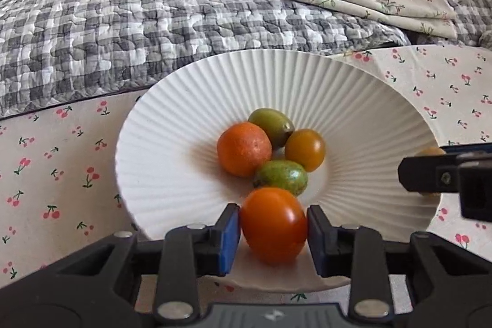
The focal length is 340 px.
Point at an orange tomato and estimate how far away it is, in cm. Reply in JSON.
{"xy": [273, 223], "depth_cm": 13.6}
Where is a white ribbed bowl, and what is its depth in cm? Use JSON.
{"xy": [171, 179], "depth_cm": 19.9}
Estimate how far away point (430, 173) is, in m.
0.137
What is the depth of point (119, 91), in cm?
29.2
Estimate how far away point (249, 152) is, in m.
0.213
